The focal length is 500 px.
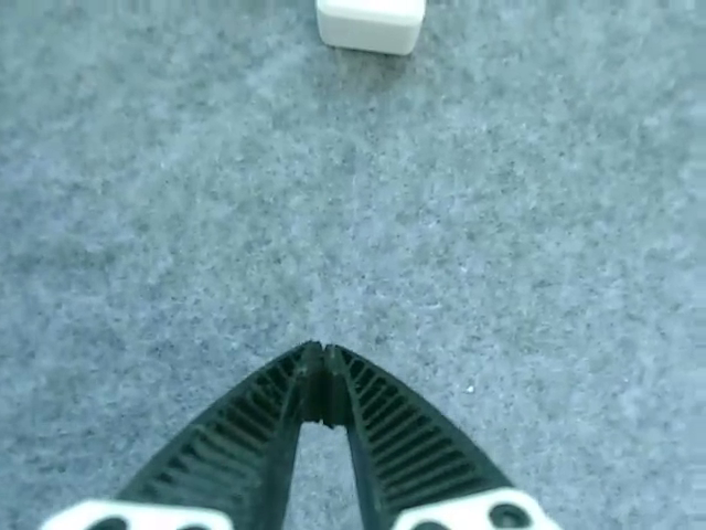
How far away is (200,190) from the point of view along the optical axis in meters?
0.200

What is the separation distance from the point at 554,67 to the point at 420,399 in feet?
0.531

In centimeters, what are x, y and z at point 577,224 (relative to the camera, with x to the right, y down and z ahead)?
(8.4, -1.7, 19.7)

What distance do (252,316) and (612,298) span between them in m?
0.140

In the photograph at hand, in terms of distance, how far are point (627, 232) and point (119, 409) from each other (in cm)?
20.8

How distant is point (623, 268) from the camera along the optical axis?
7.68 inches

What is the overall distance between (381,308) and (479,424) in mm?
57

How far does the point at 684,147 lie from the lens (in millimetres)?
201

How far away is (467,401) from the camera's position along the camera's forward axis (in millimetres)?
189

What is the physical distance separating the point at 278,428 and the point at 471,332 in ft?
0.365

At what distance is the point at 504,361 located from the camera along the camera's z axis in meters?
0.191

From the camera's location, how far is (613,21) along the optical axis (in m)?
0.208

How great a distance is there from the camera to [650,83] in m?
0.204

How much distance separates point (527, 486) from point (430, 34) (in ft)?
0.598

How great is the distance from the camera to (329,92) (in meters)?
0.205

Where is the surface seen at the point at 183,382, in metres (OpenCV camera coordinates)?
(-0.069, 0.044, 0.190)

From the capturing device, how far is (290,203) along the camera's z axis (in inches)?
7.85

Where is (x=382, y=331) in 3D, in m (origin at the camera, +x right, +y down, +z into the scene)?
(0.006, 0.025, 0.192)
